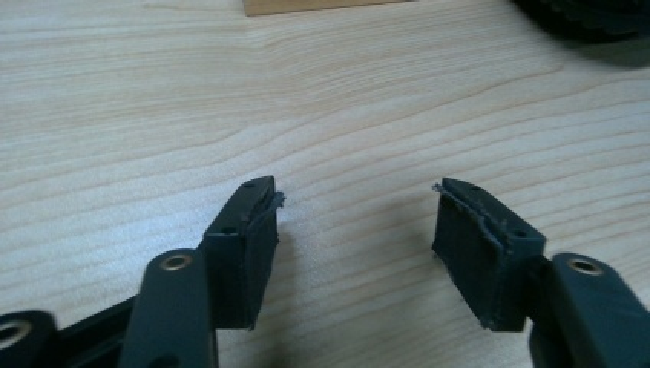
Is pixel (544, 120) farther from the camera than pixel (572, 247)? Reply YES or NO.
YES
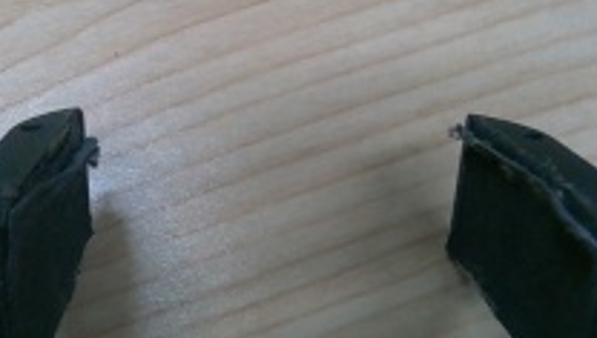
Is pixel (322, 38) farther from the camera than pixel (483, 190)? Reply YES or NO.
YES
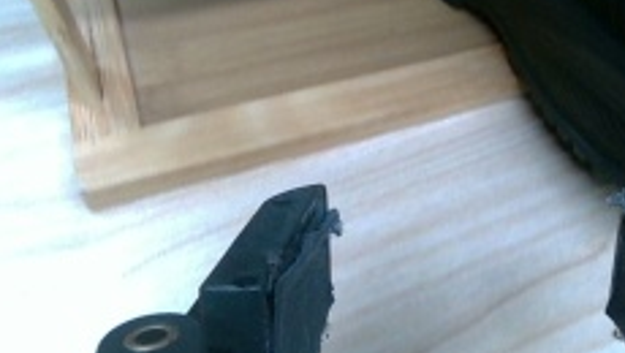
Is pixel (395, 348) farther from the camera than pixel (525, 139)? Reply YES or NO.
NO
